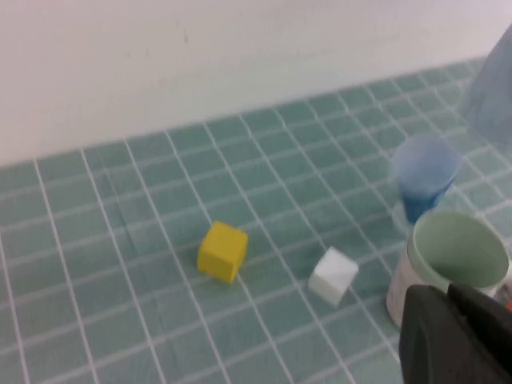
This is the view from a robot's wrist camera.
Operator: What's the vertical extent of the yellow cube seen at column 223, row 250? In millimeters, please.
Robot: approximately 37 mm
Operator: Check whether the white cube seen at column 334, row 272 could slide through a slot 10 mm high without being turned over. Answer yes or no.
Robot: no
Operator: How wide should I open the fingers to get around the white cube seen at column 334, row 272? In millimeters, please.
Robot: approximately 34 mm
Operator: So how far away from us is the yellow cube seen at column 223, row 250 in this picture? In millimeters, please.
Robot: approximately 442 mm
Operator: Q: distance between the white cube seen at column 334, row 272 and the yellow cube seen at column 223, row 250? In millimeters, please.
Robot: approximately 105 mm
